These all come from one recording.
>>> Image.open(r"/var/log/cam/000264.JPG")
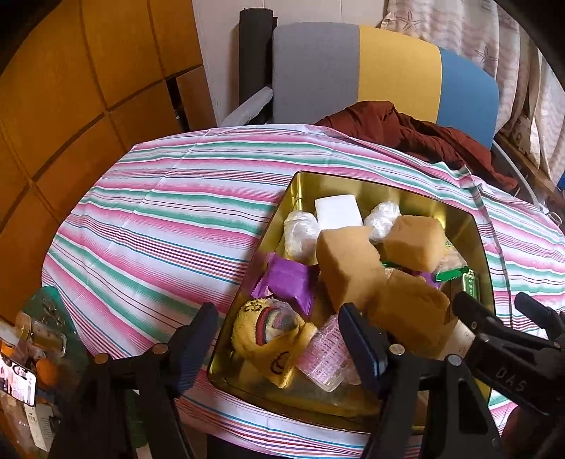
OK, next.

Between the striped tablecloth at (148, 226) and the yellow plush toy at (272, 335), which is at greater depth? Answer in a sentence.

Looking at the striped tablecloth at (148, 226) and the yellow plush toy at (272, 335), the one further back is the striped tablecloth.

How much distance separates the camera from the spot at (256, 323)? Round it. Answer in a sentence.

Relative to the camera, the spot at (256, 323) sits at a depth of 0.17 m.

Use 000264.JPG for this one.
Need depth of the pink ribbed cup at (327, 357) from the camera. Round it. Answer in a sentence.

The pink ribbed cup at (327, 357) lies at roughly 0.16 m from the camera.

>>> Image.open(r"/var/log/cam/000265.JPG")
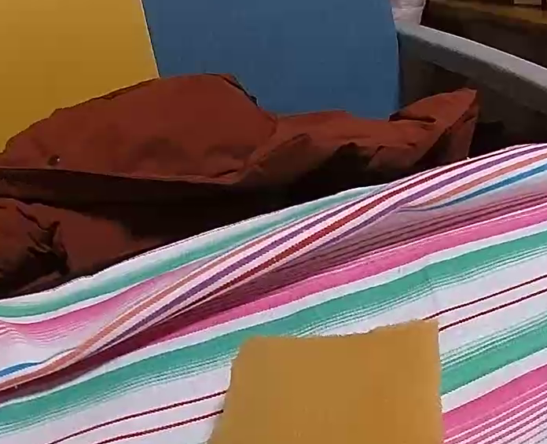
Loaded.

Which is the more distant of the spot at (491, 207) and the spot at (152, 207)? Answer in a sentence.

As for the spot at (491, 207) and the spot at (152, 207), the farther away is the spot at (152, 207).

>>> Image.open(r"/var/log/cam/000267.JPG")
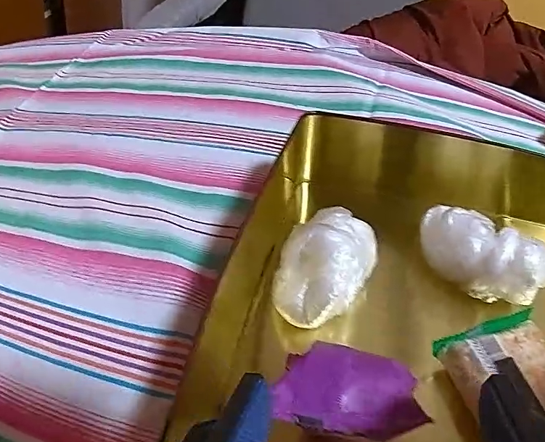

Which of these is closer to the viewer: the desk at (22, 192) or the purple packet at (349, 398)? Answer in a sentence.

The desk at (22, 192) and the purple packet at (349, 398) differ in depth, and the closer of them is the purple packet.

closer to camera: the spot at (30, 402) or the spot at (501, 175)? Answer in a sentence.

Looking at the spot at (30, 402) and the spot at (501, 175), the camera sits closer to the spot at (30, 402).

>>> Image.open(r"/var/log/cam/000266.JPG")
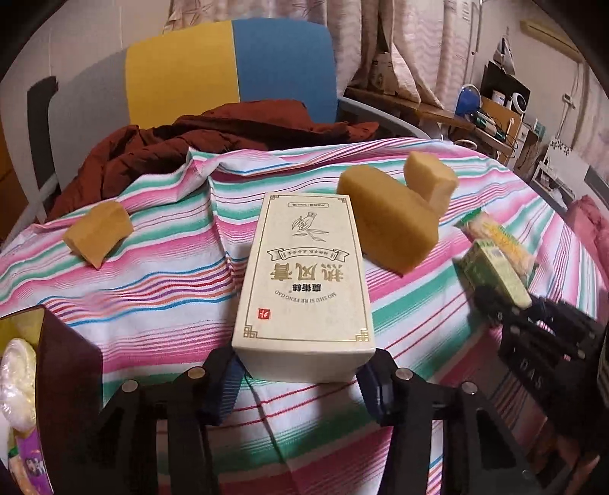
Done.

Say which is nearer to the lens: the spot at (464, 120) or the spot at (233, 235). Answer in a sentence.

The nearer to the camera, of the spot at (464, 120) and the spot at (233, 235), is the spot at (233, 235).

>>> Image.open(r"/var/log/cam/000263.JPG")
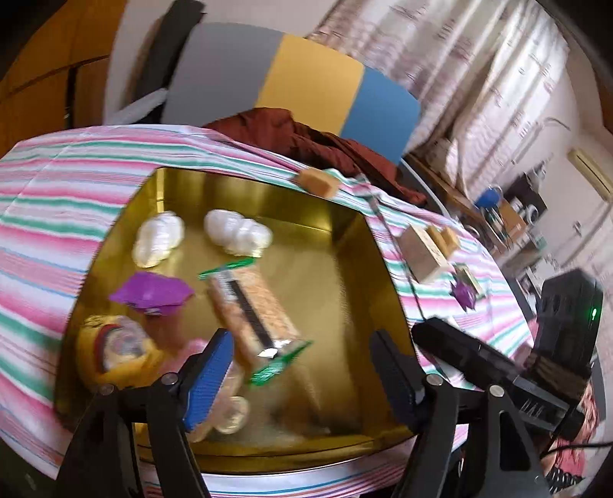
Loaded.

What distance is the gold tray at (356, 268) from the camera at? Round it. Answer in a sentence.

Along the camera's viewing axis, the gold tray at (356, 268) is 0.29 m out.

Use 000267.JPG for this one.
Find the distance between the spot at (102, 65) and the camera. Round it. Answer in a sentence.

From the lens, the spot at (102, 65) is about 0.43 m away.

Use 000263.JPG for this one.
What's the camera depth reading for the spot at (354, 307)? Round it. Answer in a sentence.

Relative to the camera, the spot at (354, 307) sits at a depth of 0.26 m.

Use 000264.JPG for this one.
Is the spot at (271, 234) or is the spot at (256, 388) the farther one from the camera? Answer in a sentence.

Given the spot at (271, 234) and the spot at (256, 388), the farther one from the lens is the spot at (271, 234).

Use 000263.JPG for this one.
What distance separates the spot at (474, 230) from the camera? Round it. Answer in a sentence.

The spot at (474, 230) lies at roughly 1.04 m from the camera.

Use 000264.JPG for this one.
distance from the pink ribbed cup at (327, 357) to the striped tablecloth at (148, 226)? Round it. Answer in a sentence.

Measured in 3D, the distance from the pink ribbed cup at (327, 357) to the striped tablecloth at (148, 226) is 0.33 m.

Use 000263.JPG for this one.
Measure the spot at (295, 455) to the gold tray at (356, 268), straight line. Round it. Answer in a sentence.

The Euclidean distance from the spot at (295, 455) to the gold tray at (356, 268) measures 0.22 m.

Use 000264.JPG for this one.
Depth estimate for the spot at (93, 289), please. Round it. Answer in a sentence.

The spot at (93, 289) lies at roughly 0.25 m from the camera.

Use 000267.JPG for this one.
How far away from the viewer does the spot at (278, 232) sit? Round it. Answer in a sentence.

The distance between the lens and the spot at (278, 232) is 0.23 m.

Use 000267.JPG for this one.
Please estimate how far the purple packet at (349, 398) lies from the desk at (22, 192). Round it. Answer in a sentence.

A straight line from the purple packet at (349, 398) to the desk at (22, 192) would be 0.27 m long.

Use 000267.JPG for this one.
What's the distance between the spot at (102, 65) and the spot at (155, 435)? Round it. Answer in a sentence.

Between the spot at (102, 65) and the spot at (155, 435), the distance is 0.38 m.

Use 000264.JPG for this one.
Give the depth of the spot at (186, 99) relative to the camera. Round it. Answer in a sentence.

From the lens, the spot at (186, 99) is about 0.87 m away.

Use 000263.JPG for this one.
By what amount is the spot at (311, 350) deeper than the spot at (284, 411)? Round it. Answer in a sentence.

Relative to the camera, the spot at (311, 350) is deeper than the spot at (284, 411) by 0.05 m.

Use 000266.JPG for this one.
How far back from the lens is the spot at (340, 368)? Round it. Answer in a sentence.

From the lens, the spot at (340, 368) is about 0.09 m away.

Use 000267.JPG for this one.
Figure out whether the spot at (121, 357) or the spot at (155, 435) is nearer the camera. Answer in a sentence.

Looking at the spot at (155, 435) and the spot at (121, 357), the camera sits closer to the spot at (155, 435).

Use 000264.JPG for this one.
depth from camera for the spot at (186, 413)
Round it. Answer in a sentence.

The spot at (186, 413) lies at roughly 0.16 m from the camera.

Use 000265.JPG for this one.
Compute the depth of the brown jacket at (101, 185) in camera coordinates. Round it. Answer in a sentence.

Along the camera's viewing axis, the brown jacket at (101, 185) is 0.30 m out.

